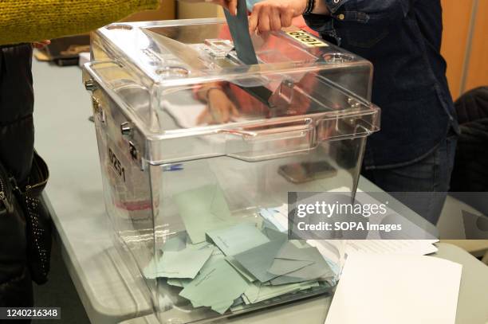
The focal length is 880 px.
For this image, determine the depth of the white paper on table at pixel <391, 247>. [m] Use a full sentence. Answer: The white paper on table at pixel <391, 247> has a depth from the camera of 1.67 m.
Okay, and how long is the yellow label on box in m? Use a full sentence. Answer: The longest measurement of the yellow label on box is around 0.08 m.
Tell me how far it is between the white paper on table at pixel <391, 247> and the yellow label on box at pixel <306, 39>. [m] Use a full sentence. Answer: The segment joining the white paper on table at pixel <391, 247> and the yellow label on box at pixel <306, 39> has a length of 0.42 m.
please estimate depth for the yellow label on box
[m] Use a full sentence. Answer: The scene depth at the yellow label on box is 1.63 m.
